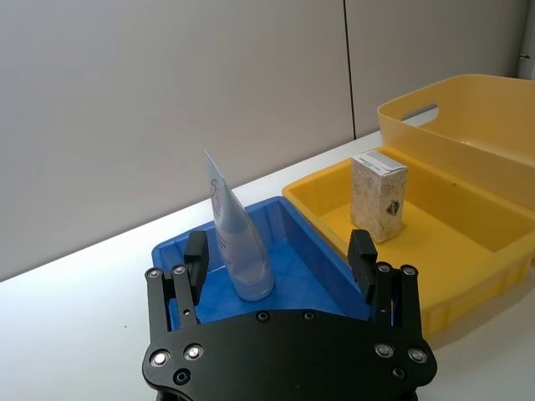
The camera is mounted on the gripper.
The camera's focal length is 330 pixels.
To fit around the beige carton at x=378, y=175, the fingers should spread 2.6 inches.
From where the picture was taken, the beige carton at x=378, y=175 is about 14.4 inches away.
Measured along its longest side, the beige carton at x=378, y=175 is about 4.3 inches.
